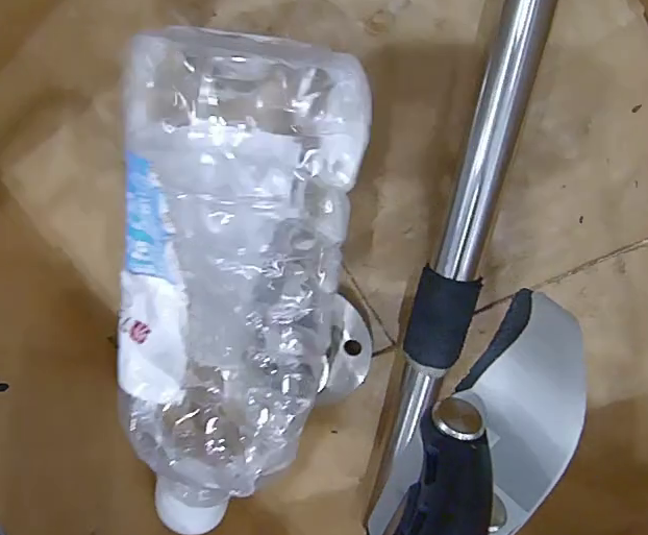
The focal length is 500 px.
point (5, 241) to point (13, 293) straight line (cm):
2.4
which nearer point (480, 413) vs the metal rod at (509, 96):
point (480, 413)
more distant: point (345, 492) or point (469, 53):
point (345, 492)
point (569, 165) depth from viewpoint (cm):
16.7
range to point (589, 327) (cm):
18.6
